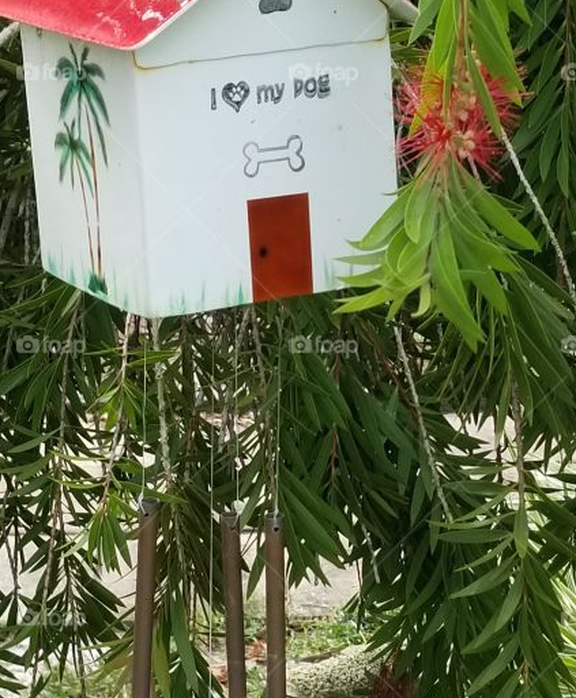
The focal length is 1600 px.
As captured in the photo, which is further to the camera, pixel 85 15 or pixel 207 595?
pixel 207 595

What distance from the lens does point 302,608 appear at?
3.77 meters

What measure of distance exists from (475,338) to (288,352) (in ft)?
1.41

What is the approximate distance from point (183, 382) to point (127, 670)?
0.82ft

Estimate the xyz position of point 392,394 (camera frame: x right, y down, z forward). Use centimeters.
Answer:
(9, 4, 130)

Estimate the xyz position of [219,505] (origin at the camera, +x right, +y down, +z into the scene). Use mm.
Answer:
(-53, 121, 1243)

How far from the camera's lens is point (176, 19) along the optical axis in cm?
95

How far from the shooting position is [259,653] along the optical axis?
3.43 meters

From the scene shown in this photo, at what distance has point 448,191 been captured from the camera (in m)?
0.75

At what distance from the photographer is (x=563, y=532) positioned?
47.4 inches

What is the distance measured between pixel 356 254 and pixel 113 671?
454mm

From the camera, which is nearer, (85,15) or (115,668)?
(85,15)

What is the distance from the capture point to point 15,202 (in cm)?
141

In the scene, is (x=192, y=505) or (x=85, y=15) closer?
(x=85, y=15)

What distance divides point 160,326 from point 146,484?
181 millimetres

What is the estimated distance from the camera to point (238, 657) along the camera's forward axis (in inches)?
43.2

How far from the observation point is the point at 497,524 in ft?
3.69

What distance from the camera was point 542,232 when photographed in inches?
49.3

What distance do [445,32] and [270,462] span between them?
1.59 ft

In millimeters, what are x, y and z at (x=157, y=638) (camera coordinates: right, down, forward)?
(-97, 215, 1179)

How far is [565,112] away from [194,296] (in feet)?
1.19
